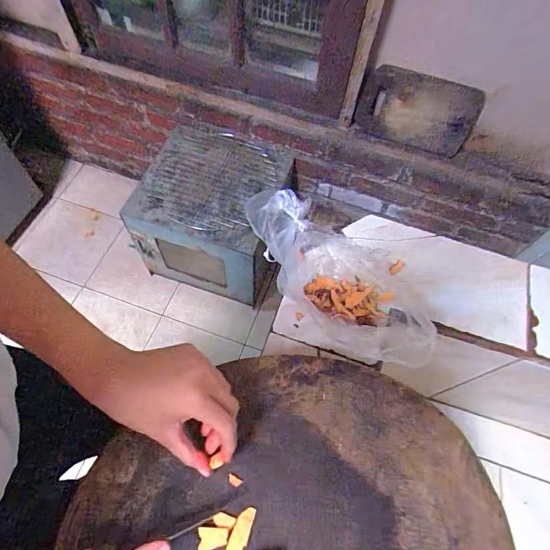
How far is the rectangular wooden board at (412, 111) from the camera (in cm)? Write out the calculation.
Edge pixels: (360, 95), (474, 128)
True span ≈ 31.6 cm
Span in pixels = √((474 − 360)² + (128 − 95)²) = 119 px
Focal length ≈ 380 px
Depth = focal length × true span ÷ span in pixels = 380 × 31.6 ÷ 119 = 100.9 cm
